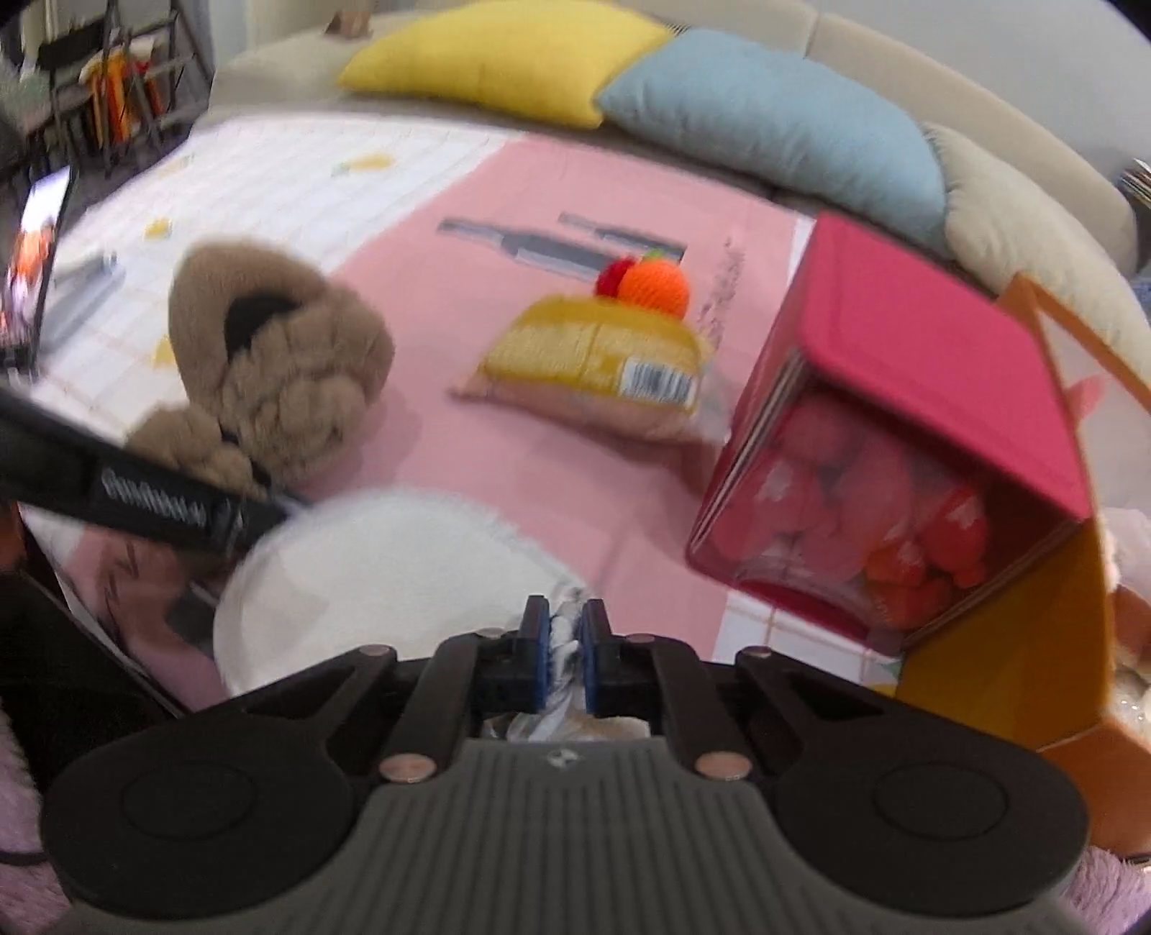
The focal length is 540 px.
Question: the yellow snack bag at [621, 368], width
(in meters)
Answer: roughly 0.063 meters

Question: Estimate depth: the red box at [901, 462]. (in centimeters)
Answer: Roughly 14.7 centimeters from the viewpoint.

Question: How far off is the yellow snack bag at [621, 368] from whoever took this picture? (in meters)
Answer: 0.230 meters from the camera.

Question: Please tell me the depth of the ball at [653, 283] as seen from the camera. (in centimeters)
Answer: 28.9 centimeters from the camera.

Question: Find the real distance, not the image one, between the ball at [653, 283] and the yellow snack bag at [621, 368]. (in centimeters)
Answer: My estimate is 9.0 centimeters.

